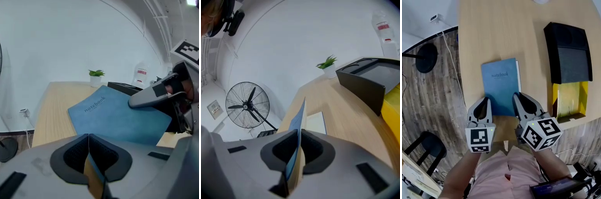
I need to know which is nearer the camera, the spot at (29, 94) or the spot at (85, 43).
The spot at (29, 94), I think.
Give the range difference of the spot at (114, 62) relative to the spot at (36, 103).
Approximately 43.0 cm.
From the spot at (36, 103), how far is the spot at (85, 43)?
Roughly 92.9 cm in a straight line.
